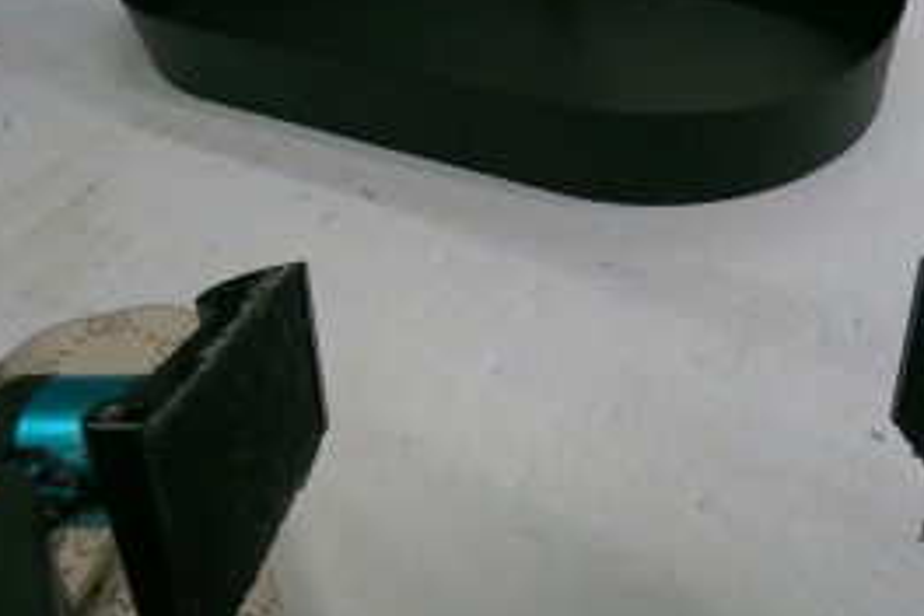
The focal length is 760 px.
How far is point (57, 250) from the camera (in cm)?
22.4
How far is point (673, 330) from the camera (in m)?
0.184
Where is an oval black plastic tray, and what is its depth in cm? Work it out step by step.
Location: (607, 64)
Endpoints: (155, 64), (887, 64)
Apparent span = 887 - 155 = 732 px
True span ≈ 24.5 cm
Distance = focal length * true span / apparent span = 760 * 24.5 / 732 = 25.4 cm
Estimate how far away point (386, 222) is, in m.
0.220
